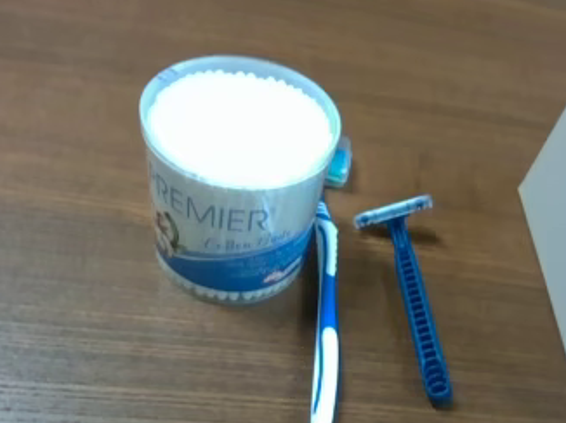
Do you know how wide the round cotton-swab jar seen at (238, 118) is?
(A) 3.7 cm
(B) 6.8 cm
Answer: B
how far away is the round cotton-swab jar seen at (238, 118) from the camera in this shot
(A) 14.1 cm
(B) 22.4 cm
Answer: B
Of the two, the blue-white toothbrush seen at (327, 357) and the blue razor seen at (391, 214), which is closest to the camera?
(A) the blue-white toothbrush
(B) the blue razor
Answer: A
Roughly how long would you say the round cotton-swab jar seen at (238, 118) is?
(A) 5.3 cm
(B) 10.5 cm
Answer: B
